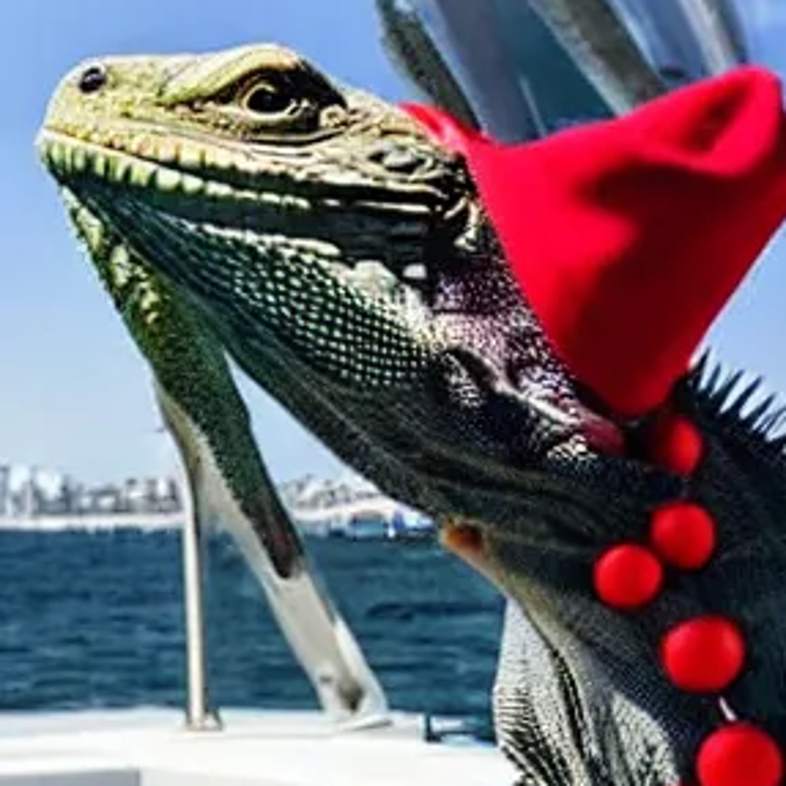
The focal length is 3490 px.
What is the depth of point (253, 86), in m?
0.56
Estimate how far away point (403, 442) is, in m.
0.55
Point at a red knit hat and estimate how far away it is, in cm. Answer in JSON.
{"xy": [642, 223], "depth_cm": 55.4}
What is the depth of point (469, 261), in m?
0.56
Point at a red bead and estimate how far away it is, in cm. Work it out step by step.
Location: (740, 765)
Edge pixels: (699, 751), (781, 779)
Span in the image = √((781 - 699)² + (779 - 751)²) = 87 px
Actual span ≈ 1.4 cm
Distance from the camera = focal length · actual span / span in the image = 3490 · 1.4 / 87 = 56.2 cm
